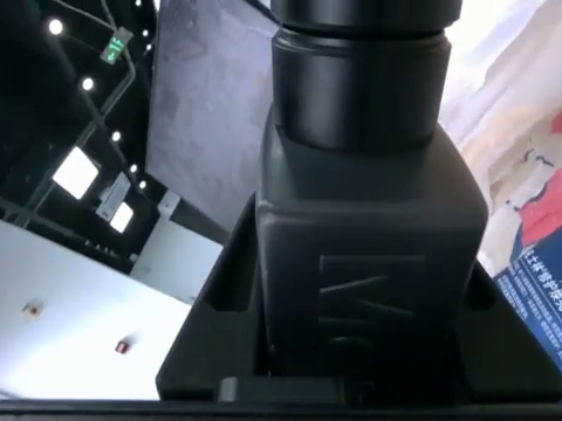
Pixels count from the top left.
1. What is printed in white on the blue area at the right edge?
Text
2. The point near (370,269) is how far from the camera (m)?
about 0.062 m
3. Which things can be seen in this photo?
A black gripper part, ceiling lights, a green sign, a grey panel, a white surface and a printed display with blue and red areas.
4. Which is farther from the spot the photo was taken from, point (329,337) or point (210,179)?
point (210,179)
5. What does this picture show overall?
A tilted indoor view dominated by a black gripper part, with a dark ceiling with bright lights on the left and a colourful printed surface on the right.
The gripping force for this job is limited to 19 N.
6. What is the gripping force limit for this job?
19 N
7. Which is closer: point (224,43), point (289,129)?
point (289,129)
